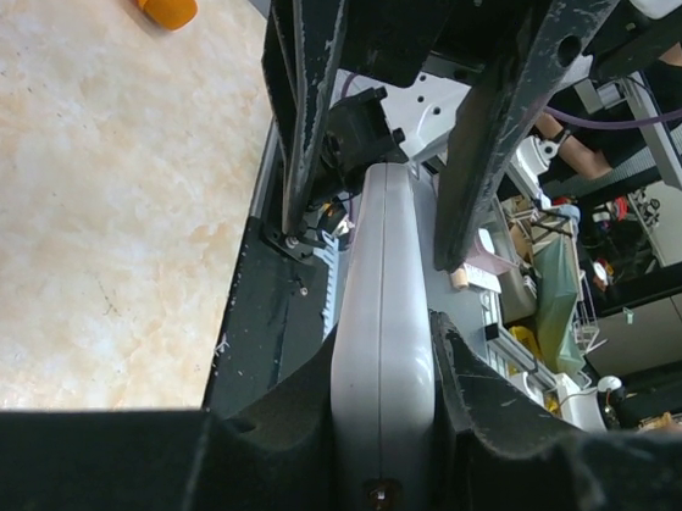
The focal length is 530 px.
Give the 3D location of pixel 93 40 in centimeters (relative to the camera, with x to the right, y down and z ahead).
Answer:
(-20.8, -18.2, 46.9)

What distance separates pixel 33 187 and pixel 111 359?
0.128 meters

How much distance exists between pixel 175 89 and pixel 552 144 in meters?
1.131

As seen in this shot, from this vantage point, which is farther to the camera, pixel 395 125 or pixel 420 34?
pixel 395 125

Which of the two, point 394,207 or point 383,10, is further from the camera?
point 383,10

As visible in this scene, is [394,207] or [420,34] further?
[420,34]

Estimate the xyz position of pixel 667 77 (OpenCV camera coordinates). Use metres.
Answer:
(0.640, -0.349, 0.964)

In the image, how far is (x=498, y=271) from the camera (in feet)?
3.223

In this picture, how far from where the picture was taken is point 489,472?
0.061 meters

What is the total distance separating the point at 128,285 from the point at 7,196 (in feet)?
0.312

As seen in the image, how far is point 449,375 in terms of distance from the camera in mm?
102

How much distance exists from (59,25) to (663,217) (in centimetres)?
514.9

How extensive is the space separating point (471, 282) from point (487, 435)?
2.785ft

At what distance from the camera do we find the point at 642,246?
15.449 ft

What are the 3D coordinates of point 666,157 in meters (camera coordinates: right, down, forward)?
(0.613, -0.184, 0.928)

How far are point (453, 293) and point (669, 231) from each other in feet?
14.677

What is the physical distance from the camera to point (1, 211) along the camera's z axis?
0.356 meters

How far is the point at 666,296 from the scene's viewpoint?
12.325ft

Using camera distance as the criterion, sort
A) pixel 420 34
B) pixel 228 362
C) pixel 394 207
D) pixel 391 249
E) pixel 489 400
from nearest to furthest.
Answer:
pixel 489 400 < pixel 391 249 < pixel 394 207 < pixel 420 34 < pixel 228 362

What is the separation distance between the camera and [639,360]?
404.0 centimetres

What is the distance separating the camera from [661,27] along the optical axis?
408 mm

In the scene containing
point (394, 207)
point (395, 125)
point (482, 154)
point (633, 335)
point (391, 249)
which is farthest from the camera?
point (633, 335)

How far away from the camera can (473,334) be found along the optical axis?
85.2cm
